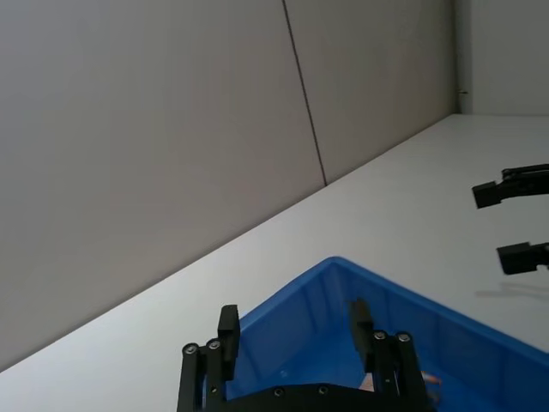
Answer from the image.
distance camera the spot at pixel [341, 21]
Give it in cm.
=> The depth is 57.8cm.
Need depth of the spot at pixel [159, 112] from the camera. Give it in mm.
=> About 451mm from the camera.
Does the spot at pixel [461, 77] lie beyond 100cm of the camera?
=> no
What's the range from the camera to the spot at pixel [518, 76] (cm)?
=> Around 66.6cm.
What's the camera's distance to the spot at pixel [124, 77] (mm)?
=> 418mm or so.
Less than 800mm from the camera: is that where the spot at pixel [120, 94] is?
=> yes
